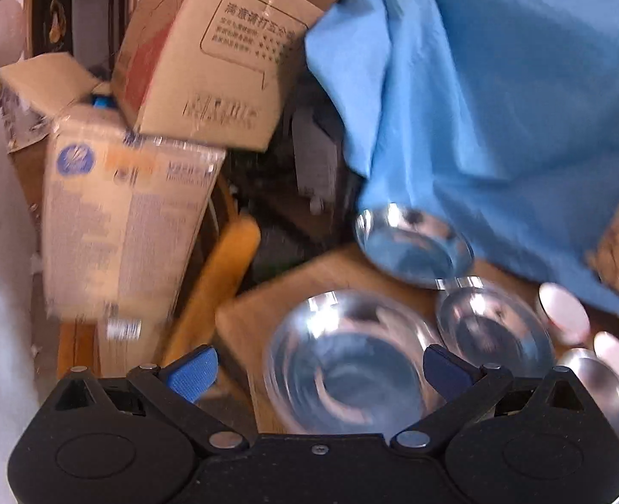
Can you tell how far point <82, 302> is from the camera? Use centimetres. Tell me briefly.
In camera coordinates, point <82, 302> has a depth of 37.2 cm.
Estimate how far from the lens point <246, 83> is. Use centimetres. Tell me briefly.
Point <246, 83> sits 30.3 cm from the camera.
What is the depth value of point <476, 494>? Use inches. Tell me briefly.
From the viewpoint of this photo, point <476, 494> is 1.5 in away.
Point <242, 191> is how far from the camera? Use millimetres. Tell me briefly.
Point <242, 191> is at a depth of 710 mm.
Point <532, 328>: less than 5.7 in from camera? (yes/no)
no
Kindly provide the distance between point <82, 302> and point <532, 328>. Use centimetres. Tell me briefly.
The Euclidean distance from point <82, 302> to point <532, 328> measures 60.7 cm.
